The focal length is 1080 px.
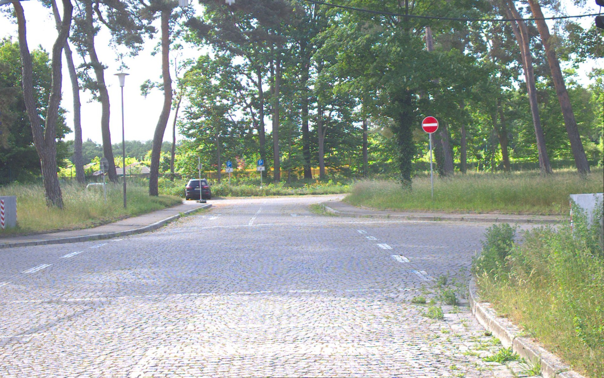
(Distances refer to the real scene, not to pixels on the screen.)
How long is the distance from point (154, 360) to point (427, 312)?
3.72 metres

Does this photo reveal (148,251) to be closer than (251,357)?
No

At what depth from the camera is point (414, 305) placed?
12338 millimetres

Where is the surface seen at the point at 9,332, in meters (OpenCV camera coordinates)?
(-2.97, 1.49, 11.00)

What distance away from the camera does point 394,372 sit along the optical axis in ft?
26.9

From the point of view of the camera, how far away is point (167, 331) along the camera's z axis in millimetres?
10579

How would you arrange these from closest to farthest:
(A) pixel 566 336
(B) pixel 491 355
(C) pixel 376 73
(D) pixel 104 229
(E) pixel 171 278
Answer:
(A) pixel 566 336, (B) pixel 491 355, (E) pixel 171 278, (D) pixel 104 229, (C) pixel 376 73

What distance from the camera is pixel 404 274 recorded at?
1581 centimetres

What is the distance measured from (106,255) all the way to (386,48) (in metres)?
23.4

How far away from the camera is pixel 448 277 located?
15073mm

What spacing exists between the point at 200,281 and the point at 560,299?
6.72 metres

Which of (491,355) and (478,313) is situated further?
(478,313)

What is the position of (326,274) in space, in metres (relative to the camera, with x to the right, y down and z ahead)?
(0.39, 1.31, 15.95)

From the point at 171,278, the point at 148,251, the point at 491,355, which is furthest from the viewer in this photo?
the point at 148,251

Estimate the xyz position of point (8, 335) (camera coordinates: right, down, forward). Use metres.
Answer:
(-2.90, 1.49, 10.75)

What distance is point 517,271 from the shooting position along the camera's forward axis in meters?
12.8

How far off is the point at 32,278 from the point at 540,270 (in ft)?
29.6

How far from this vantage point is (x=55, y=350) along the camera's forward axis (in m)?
9.62

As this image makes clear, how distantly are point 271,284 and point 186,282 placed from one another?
1.46 m

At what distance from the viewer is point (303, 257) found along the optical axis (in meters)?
19.0

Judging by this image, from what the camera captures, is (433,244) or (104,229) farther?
(104,229)

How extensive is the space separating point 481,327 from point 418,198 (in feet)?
97.5

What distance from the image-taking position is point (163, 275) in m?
16.4
